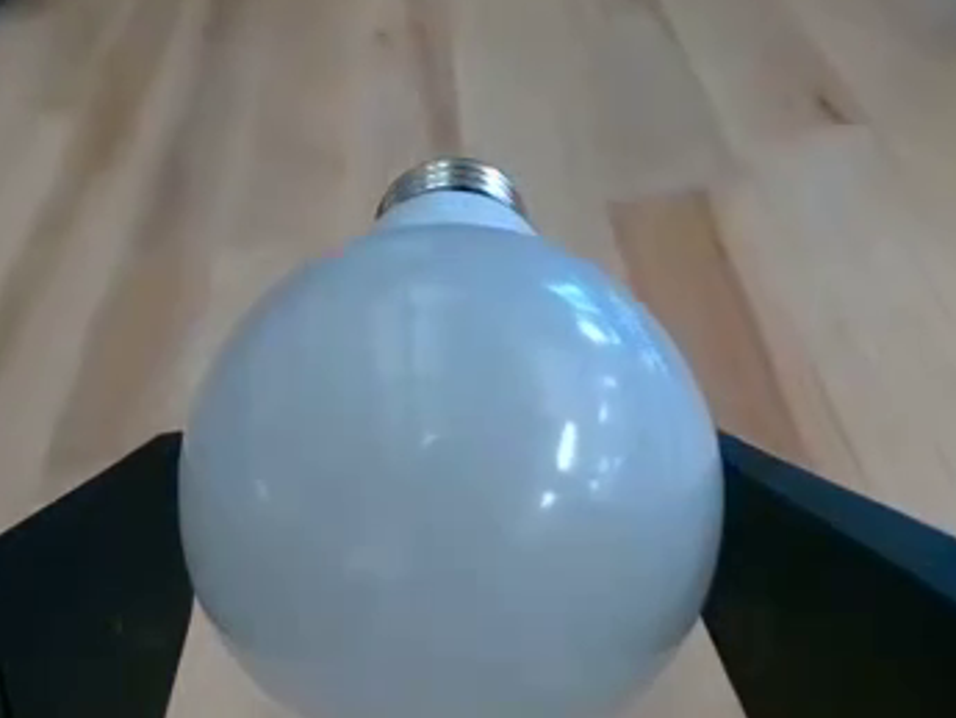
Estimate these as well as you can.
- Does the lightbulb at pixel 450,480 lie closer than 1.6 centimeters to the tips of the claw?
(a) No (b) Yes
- a
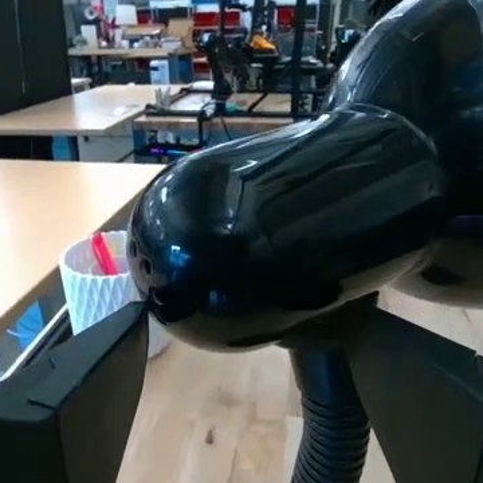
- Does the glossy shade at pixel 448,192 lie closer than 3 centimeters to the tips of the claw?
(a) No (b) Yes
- a
